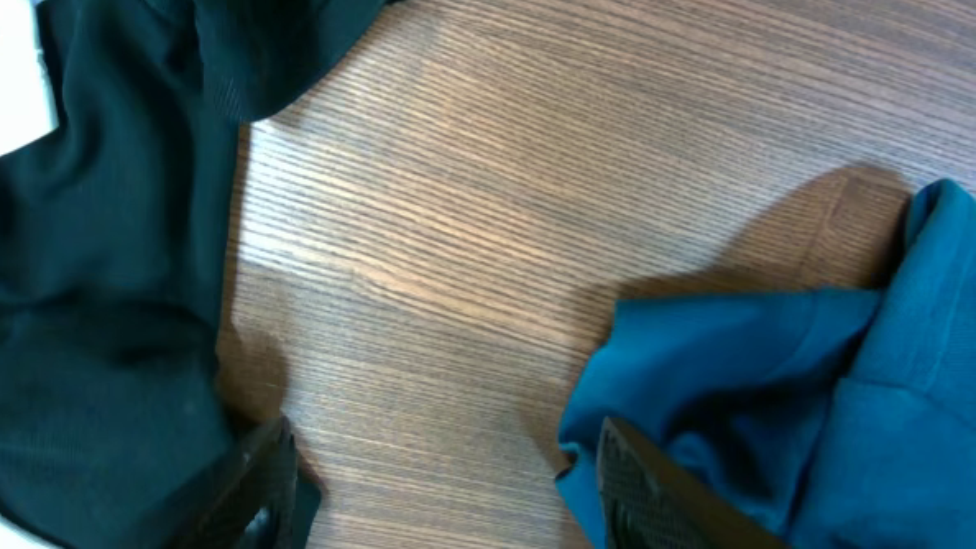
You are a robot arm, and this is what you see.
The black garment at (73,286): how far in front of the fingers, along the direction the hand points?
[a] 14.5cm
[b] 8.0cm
b

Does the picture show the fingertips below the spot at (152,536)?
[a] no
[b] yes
a

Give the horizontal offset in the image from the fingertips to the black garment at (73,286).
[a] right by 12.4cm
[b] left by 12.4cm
b

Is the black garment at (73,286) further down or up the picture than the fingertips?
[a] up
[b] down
a

